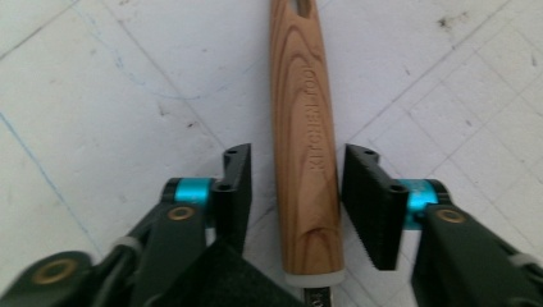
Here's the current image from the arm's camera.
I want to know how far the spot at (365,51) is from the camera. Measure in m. 0.116 m
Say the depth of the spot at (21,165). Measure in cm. 11.3 cm
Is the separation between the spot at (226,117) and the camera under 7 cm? no
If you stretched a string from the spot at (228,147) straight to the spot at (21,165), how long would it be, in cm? 8.6 cm
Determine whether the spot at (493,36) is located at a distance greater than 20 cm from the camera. no
